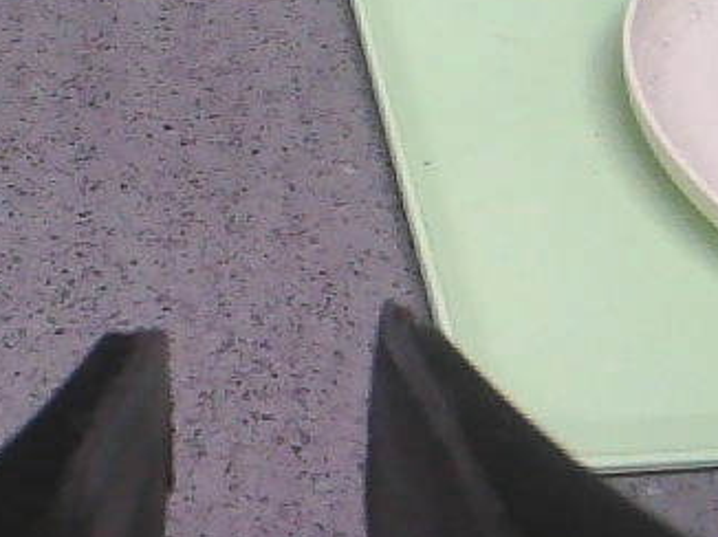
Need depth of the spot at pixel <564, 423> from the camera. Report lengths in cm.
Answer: The spot at pixel <564, 423> sits about 32.4 centimeters away.
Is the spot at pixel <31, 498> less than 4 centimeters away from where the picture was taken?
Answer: no
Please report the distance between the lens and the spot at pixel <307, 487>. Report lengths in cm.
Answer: I'd estimate 29.8 centimeters.
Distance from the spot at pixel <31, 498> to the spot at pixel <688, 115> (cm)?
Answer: Looks like 36.3 centimeters.
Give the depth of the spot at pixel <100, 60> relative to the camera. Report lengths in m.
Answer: 0.376 meters or so.
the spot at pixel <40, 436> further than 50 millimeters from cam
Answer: yes
